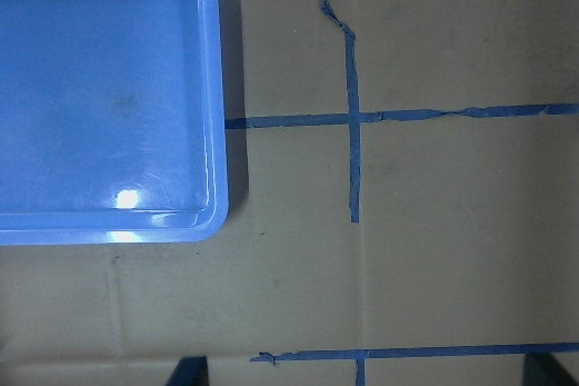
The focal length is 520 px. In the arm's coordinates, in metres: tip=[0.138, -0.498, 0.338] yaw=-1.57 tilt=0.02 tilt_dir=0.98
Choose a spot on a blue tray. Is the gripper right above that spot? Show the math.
Blue tray: at (96, 145)
Where the gripper would land: (344, 203)
Offset right in the picture: about -0.238 m
Offset up in the picture: about 0.061 m
Picture right, in the arm's axes = (cos(yaw), sin(yaw)) = (cos(-1.57), sin(-1.57)) = (0.001, -1.000)
Picture up, in the arm's axes = (-sin(yaw), cos(yaw)) = (1.000, 0.001)
Move = offset right * picture right + offset up * picture up = -0.238 * (0.001, -1.000) + 0.061 * (1.000, 0.001) = (0.061, 0.238) m
Goal = tip + move = (0.138, -0.498) + (0.061, 0.238) = (0.199, -0.260) m
Length of the move = sqrt(0.061^2 + 0.238^2) = 0.246 m
Lined up (within 0.02 m)? 0.246 >= 0.02, so no
